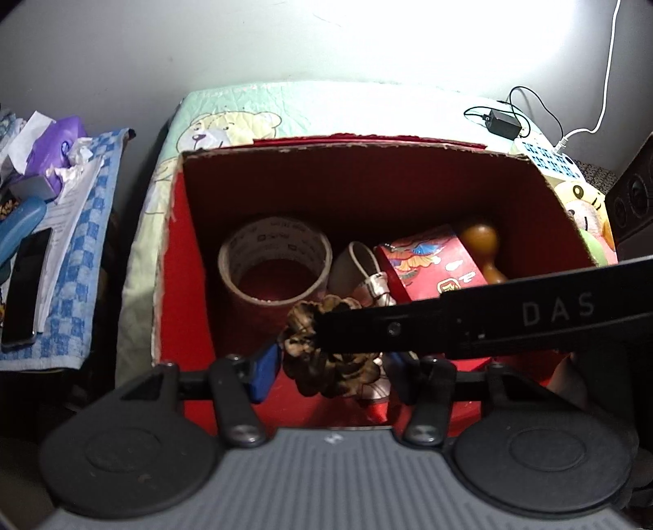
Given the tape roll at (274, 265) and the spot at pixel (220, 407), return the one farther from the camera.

tape roll at (274, 265)

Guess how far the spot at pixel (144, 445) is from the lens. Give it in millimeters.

47

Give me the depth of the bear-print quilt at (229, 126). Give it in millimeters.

403

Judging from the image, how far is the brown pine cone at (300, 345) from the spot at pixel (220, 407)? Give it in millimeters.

61

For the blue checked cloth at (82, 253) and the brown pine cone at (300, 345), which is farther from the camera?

blue checked cloth

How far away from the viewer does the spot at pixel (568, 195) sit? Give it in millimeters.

297

